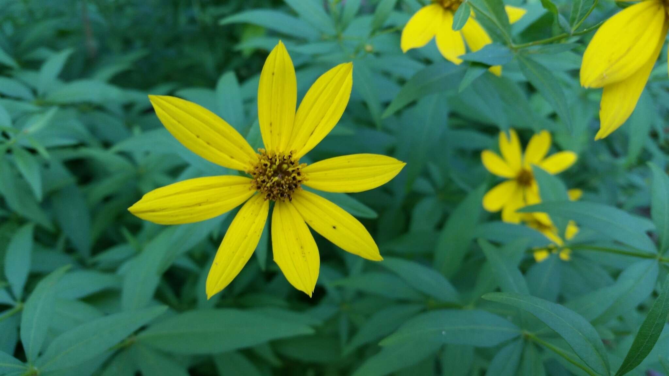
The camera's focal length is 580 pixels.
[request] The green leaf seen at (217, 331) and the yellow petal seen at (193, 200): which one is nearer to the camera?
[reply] The yellow petal
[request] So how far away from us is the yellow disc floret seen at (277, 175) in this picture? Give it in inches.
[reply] About 4.7 inches
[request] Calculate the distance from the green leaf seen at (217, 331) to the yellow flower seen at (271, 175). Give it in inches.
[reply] About 1.7 inches
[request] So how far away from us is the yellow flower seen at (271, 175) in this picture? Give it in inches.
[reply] About 4.7 inches
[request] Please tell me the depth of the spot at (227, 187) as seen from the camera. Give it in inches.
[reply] About 4.5 inches
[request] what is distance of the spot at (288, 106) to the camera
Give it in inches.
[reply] About 4.5 inches
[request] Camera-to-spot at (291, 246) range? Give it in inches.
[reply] About 4.5 inches
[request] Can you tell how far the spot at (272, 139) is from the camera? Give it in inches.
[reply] About 4.7 inches
